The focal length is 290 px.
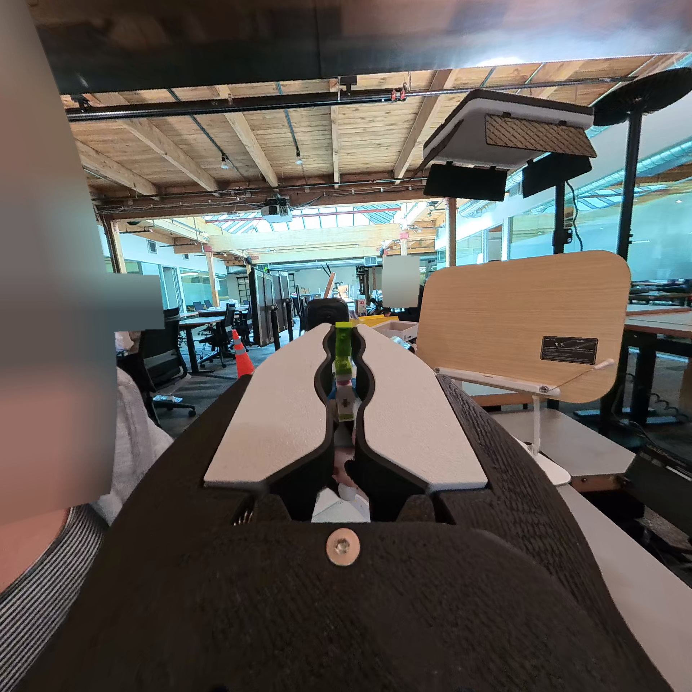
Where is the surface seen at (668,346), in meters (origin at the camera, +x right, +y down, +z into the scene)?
(1.710, 0.005, 1.542)

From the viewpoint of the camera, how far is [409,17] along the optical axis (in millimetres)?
1704

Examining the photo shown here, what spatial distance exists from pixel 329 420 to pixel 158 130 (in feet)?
18.373

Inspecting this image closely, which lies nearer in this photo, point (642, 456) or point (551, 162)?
point (642, 456)

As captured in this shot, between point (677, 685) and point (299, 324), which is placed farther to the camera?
point (299, 324)

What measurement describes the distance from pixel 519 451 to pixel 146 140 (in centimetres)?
530.5

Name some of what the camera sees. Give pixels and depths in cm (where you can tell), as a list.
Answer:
- lime green brick [342,346]
- stand [524,322]: 50.4 cm

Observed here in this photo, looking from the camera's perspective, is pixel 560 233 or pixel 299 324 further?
pixel 299 324

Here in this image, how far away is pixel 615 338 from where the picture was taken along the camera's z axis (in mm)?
414

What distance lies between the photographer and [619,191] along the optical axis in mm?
4510

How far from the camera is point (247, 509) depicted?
0.198 ft

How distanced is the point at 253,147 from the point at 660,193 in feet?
18.419

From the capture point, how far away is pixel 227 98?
298.9 centimetres

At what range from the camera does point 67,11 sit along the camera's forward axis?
173.9 centimetres

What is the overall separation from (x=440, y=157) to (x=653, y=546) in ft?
2.711

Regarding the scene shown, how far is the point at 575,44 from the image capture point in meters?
1.897

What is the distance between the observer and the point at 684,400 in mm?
2096

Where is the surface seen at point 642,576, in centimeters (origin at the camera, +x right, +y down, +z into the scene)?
(33.5, 26.0, 32.8)
